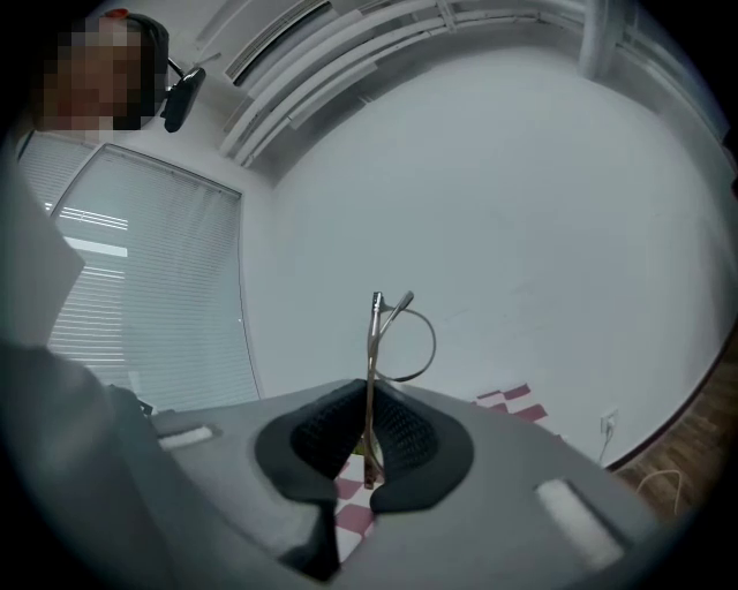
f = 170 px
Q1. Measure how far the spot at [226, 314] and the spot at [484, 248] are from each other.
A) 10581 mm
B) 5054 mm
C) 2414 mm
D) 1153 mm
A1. D

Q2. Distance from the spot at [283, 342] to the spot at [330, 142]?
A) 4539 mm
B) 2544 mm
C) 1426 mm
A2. C

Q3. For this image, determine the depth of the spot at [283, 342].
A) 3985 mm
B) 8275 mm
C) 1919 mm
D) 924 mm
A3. D

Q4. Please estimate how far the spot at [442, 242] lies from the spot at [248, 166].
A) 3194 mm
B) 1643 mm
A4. B

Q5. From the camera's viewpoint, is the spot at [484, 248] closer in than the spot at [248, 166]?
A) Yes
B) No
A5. A

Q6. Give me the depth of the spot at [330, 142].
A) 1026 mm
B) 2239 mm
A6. A

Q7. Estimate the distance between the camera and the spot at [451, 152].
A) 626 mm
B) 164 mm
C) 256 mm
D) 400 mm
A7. A

